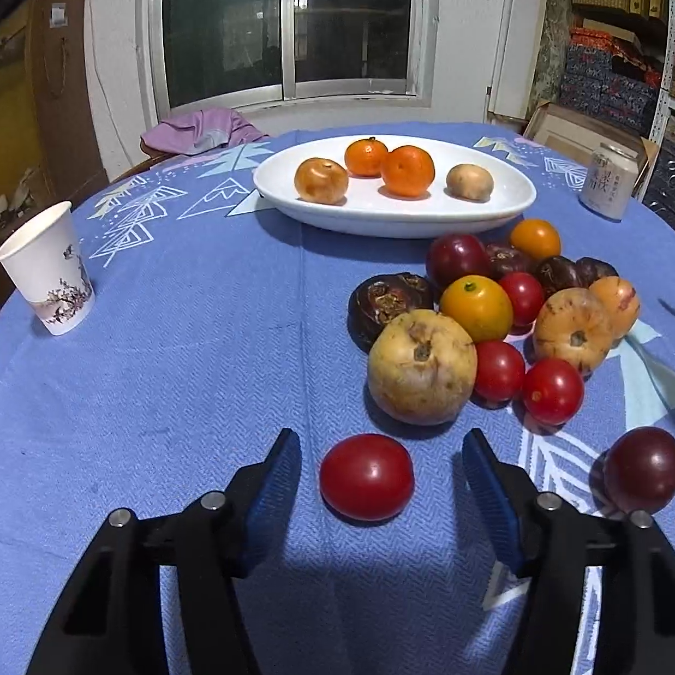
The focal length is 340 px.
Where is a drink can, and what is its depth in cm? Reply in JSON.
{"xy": [607, 180], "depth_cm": 29.2}
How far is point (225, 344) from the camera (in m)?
0.168
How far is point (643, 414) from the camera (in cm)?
14.5
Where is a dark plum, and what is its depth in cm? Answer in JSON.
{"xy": [643, 470], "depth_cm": 9.5}
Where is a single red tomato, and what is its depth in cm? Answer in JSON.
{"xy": [366, 476], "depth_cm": 10.1}
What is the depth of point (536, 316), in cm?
17.2
